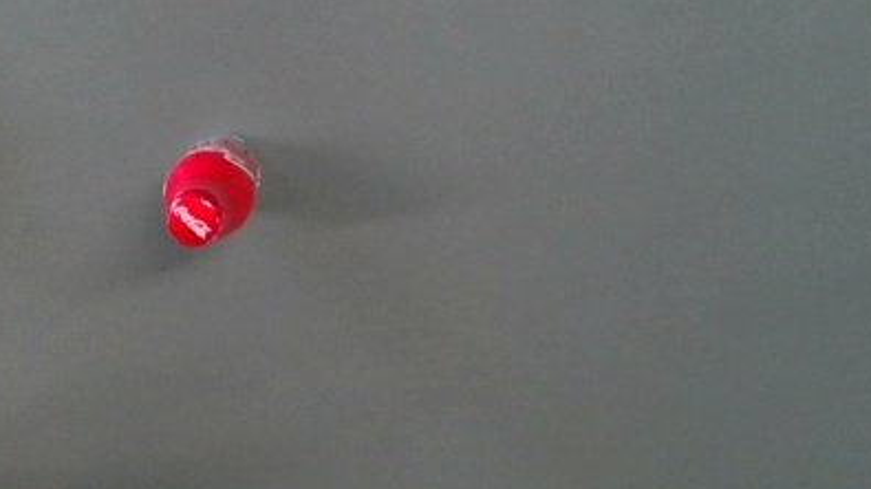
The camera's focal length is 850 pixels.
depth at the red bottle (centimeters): 45.2
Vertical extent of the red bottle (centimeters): 15.0
